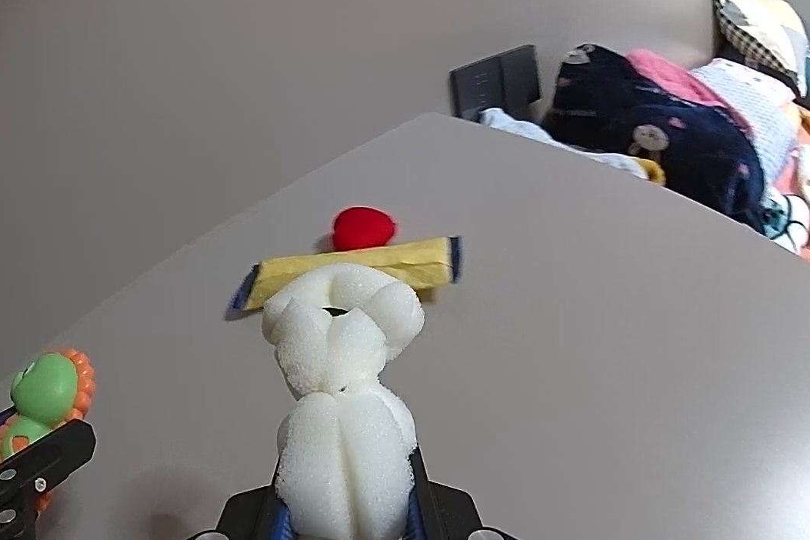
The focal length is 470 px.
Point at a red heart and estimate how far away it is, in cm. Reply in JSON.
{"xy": [358, 225], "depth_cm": 32.1}
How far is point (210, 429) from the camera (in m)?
0.26
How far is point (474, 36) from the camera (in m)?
0.47
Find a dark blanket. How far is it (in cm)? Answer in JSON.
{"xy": [607, 107], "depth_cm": 47.2}
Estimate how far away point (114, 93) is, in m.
0.30
